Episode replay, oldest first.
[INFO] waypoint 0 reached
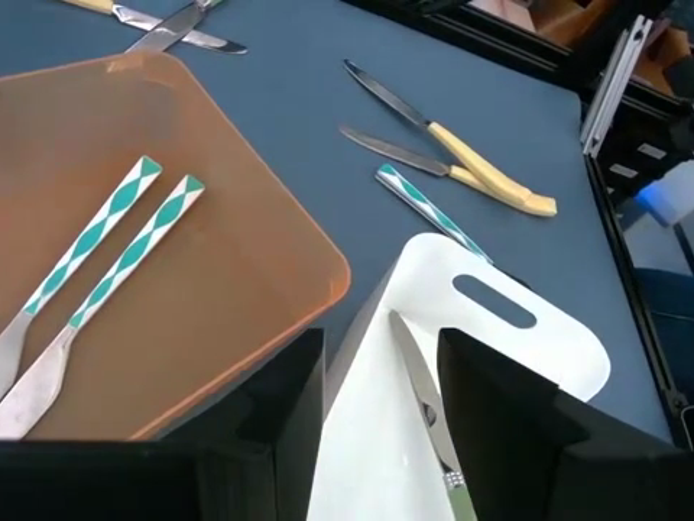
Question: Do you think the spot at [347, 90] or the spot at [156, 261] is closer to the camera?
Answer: the spot at [156, 261]

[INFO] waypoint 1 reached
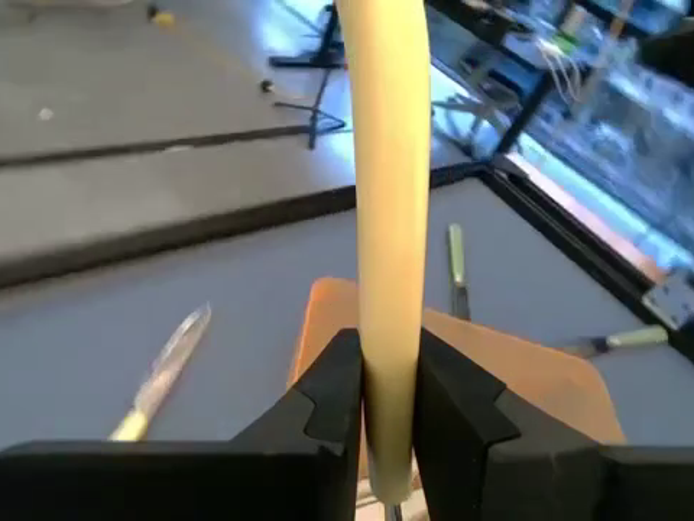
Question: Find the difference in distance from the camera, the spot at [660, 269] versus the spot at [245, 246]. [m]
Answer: 0.236 m

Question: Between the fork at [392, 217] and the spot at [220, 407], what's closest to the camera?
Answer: the fork at [392, 217]

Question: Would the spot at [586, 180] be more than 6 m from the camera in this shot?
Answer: no

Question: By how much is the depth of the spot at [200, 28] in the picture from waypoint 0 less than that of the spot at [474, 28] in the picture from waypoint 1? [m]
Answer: 1.551 m

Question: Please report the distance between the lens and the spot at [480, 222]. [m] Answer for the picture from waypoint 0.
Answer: 0.414 m

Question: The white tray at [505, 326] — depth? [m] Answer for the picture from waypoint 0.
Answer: 0.291 m

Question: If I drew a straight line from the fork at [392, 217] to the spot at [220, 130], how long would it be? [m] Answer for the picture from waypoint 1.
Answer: 2.259 m

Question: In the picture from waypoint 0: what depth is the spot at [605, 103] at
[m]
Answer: 0.540 m

